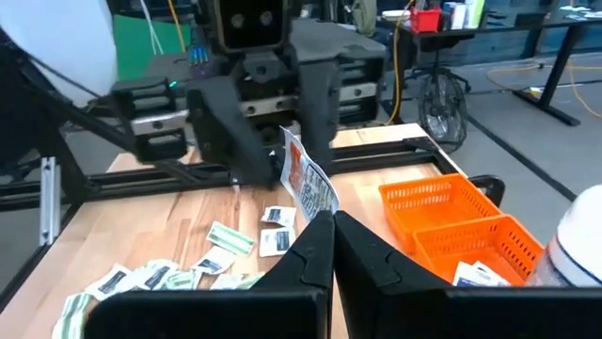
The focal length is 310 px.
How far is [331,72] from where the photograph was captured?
0.194 m

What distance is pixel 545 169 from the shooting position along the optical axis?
79.00 inches

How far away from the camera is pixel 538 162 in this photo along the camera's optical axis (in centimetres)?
208.1

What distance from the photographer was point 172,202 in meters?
0.589

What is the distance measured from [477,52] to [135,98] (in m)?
4.410

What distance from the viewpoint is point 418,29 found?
2131 mm

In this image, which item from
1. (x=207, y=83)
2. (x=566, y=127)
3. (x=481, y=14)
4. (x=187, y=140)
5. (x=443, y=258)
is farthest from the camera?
(x=566, y=127)

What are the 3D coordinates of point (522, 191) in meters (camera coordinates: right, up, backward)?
(1.336, -0.133, -1.849)

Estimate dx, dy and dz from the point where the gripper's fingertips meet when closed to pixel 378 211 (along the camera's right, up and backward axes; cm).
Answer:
(12.1, -5.5, -43.2)

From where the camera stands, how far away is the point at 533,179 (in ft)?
6.390

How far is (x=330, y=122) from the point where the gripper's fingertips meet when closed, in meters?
0.082

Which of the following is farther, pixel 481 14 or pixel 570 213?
pixel 481 14

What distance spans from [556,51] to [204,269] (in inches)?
199.40

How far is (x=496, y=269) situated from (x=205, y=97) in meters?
0.450

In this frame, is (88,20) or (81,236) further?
(88,20)

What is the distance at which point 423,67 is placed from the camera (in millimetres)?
3233

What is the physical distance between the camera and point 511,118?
2.666 metres

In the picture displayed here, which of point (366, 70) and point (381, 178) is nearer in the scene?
point (366, 70)

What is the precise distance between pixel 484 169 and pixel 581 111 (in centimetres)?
143.8

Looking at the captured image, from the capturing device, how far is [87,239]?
1.693 feet

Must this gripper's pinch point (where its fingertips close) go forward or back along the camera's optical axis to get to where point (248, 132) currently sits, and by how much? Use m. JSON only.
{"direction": "forward", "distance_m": 0.056}

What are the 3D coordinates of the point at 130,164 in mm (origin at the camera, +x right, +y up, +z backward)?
(-406, 13, -703)

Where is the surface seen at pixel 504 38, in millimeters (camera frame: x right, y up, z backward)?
(2473, 1627, -3723)

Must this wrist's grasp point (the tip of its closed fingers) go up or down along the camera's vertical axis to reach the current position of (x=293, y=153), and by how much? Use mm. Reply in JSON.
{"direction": "up", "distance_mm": 26}

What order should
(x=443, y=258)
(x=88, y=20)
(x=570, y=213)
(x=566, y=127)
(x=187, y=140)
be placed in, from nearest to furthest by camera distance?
(x=187, y=140) → (x=570, y=213) → (x=443, y=258) → (x=566, y=127) → (x=88, y=20)

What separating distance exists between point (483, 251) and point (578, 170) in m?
2.162

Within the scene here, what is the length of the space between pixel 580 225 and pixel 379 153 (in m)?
0.466
